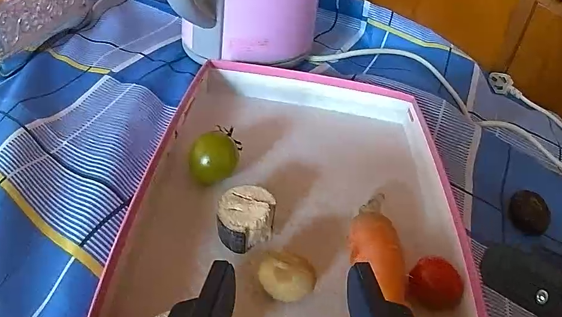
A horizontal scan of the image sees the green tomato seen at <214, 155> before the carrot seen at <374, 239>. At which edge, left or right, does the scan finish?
Right.
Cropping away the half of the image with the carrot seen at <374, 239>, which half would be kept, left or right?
Left.
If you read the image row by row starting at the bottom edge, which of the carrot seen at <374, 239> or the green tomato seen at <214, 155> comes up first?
The carrot.
